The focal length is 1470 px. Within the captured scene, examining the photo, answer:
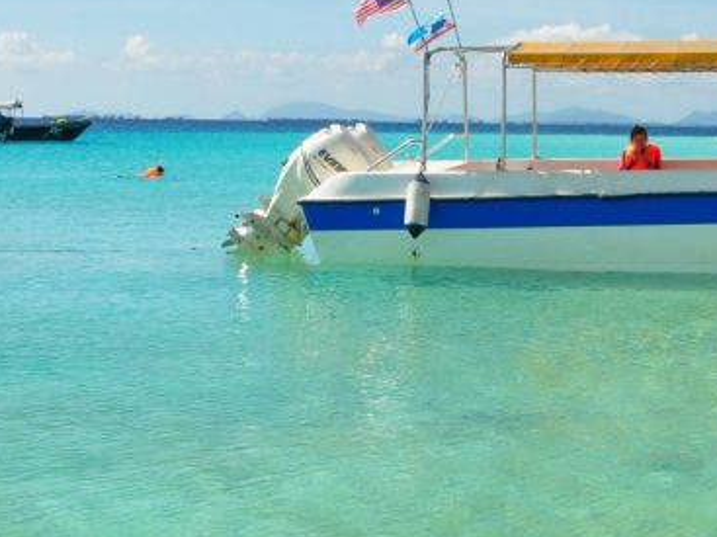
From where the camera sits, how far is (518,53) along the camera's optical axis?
16.2 m

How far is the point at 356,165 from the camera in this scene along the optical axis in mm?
18510

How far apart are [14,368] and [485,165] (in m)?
7.30

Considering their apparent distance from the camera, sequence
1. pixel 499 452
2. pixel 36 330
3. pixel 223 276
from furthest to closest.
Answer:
1. pixel 223 276
2. pixel 36 330
3. pixel 499 452

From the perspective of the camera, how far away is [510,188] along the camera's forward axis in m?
16.8

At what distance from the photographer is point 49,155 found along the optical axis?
76119 millimetres

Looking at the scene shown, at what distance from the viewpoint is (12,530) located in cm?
785

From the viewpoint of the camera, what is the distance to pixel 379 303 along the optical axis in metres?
16.2

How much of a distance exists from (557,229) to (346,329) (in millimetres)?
3339

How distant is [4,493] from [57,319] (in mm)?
7654

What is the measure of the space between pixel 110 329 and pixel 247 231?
16.9ft

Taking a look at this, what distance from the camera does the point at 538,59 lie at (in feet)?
53.3

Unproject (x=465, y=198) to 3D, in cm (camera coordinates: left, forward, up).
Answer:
(-124, 1701, 81)

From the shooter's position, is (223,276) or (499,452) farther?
(223,276)

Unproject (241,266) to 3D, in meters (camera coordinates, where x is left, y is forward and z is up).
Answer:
(1.61, 21.10, 0.04)

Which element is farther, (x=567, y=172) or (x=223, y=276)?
(x=223, y=276)

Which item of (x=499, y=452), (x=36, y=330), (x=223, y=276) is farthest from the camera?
(x=223, y=276)

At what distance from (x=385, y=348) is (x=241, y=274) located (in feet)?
22.9

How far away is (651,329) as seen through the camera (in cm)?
1384

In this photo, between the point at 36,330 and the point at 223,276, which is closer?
the point at 36,330

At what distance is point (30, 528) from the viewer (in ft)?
25.8

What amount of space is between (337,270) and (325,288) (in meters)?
1.21

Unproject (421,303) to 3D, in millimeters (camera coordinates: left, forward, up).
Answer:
(-683, 16007, -380)
